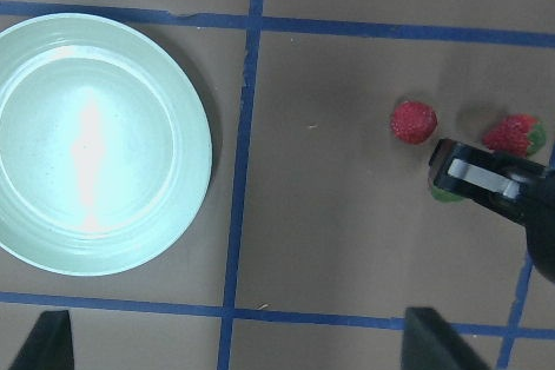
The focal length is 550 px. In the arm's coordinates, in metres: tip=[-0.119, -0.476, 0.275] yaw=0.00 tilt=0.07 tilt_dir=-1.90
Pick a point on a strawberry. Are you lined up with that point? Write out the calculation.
Strawberry: pixel (414, 119)
Spot straight below the gripper: (227, 141)
Gap right in the picture ~ 0.130 m
Gap up in the picture ~ 0.019 m
Picture right, in the arm's axes = (cos(yaw), sin(yaw)) = (cos(0.00), sin(0.00)) = (1.000, 0.000)
Picture up, in the arm's axes = (-sin(yaw), cos(yaw)) = (0.000, 1.000)
Move = gap right * picture right + gap up * picture up = 0.130 * (1.000, 0.000) + 0.019 * (0.000, 1.000) = (0.130, 0.019) m
New position = tip + move = (-0.119, -0.476) + (0.130, 0.019) = (0.011, -0.457) m
Distance to move = sqrt(0.130**2 + 0.019**2) = 0.131 m
Lined up (within 0.02 m)? 0.131 >= 0.02, so no
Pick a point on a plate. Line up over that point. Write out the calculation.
Plate: pixel (78, 134)
Spot straight below the gripper: (227, 141)
Gap right in the picture ~ -0.112 m
Gap up in the picture ~ 0.008 m
Picture right, in the arm's axes = (cos(yaw), sin(yaw)) = (cos(0.00), sin(0.00)) = (1.000, 0.000)
Picture up, in the arm's axes = (-sin(yaw), cos(yaw)) = (0.000, 1.000)
Move = gap right * picture right + gap up * picture up = -0.112 * (1.000, 0.000) + 0.008 * (0.000, 1.000) = (-0.112, 0.008) m
New position = tip + move = (-0.119, -0.476) + (-0.112, 0.008) = (-0.231, -0.468) m
Distance to move = sqrt((-0.112)**2 + 0.008**2) = 0.112 m
Lined up already (within 0.02 m)? 0.112 >= 0.02, so no
